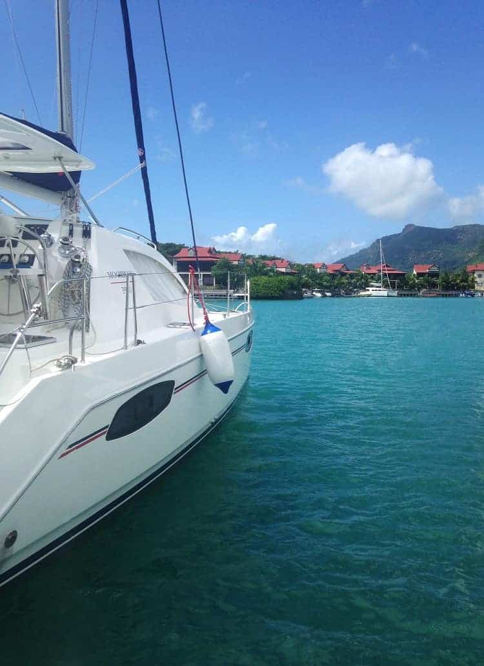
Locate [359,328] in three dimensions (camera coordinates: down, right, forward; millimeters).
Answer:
(-268, 6495, 25328)

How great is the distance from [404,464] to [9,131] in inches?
236

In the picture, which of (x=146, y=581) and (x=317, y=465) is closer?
(x=146, y=581)

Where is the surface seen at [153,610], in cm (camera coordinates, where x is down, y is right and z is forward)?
(209, -67, 345)

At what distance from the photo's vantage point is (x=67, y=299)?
5219mm

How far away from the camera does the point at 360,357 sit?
1462 centimetres

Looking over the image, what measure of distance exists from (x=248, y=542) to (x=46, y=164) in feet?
16.9

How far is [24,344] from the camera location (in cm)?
400

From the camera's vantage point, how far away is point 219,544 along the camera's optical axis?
4254 mm

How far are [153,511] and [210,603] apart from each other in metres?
1.49

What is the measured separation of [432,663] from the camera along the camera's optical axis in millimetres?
3020

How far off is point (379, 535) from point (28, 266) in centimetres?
465

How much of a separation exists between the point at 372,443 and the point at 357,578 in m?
3.19

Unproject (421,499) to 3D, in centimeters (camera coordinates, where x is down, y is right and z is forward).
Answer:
(185, 200, 508)

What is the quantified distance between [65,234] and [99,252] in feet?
1.51

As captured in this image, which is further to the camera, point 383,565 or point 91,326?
point 91,326

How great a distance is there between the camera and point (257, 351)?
1589 cm

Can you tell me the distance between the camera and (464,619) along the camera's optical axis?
337cm

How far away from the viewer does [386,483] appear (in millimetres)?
5477

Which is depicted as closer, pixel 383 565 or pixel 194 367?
pixel 383 565

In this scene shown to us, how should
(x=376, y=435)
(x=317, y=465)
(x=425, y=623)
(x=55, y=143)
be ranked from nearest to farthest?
1. (x=425, y=623)
2. (x=55, y=143)
3. (x=317, y=465)
4. (x=376, y=435)

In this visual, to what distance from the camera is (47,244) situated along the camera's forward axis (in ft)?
17.5

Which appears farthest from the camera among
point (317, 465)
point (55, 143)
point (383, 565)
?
point (317, 465)
